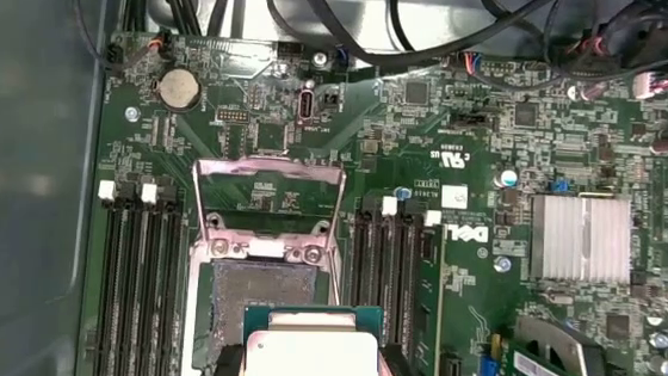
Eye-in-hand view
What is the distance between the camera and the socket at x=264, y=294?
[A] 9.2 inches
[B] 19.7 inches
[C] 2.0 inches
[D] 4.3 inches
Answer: A
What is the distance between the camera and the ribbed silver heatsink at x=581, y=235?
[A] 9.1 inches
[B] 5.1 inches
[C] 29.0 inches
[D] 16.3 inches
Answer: A
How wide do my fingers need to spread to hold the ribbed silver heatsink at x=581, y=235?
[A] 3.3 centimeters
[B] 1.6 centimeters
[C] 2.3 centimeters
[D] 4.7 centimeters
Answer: D
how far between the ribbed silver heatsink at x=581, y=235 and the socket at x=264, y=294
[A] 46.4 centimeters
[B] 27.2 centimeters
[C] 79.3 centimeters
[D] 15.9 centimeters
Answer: D
